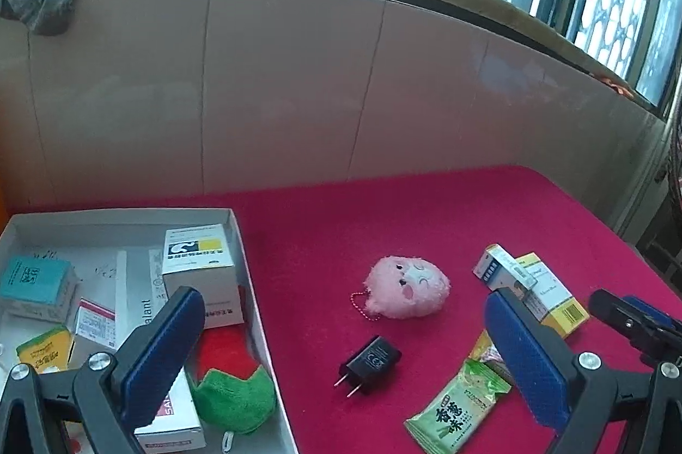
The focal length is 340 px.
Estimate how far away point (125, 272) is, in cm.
21.8
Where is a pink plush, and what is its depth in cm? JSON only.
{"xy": [409, 285], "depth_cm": 27.4}
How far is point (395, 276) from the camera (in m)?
0.279
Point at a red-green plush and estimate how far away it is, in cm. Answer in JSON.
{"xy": [232, 384], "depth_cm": 16.0}
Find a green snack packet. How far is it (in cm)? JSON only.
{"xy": [458, 416], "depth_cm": 20.2}
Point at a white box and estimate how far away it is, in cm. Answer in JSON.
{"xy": [262, 345], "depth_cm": 20.5}
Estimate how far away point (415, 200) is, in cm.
46.1
